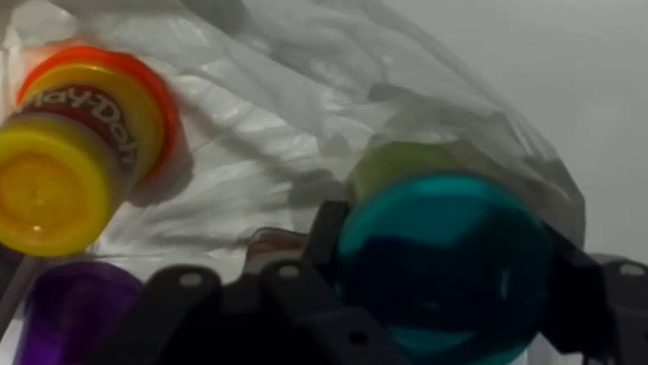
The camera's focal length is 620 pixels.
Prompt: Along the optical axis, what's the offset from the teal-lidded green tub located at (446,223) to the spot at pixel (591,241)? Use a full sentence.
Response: The additional distance from the camera to the spot at pixel (591,241), beyond the teal-lidded green tub located at (446,223), is 9.4 cm.

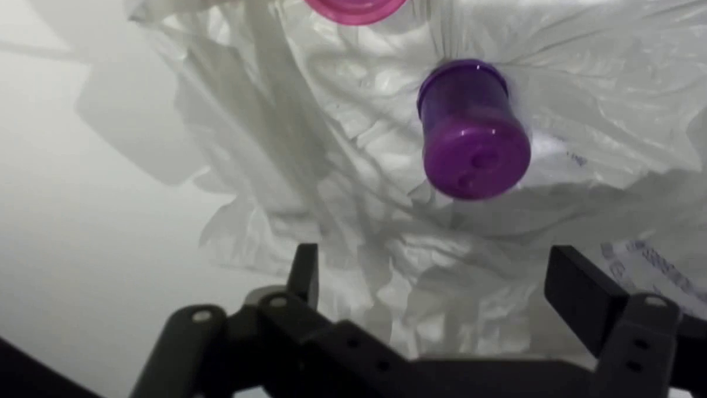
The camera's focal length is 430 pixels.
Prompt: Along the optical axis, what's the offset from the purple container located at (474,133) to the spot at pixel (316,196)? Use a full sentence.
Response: The additional distance from the camera to the spot at pixel (316,196), beyond the purple container located at (474,133), is 5.4 cm.

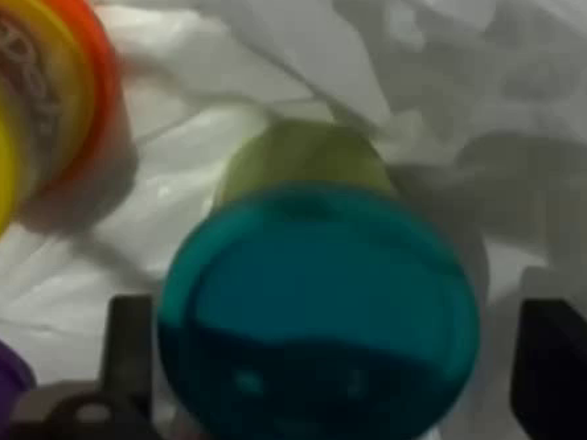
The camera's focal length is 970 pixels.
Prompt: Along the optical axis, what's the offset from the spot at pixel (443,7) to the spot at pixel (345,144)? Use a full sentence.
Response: The additional distance from the camera to the spot at pixel (345,144), beyond the spot at pixel (443,7), is 3.5 cm.

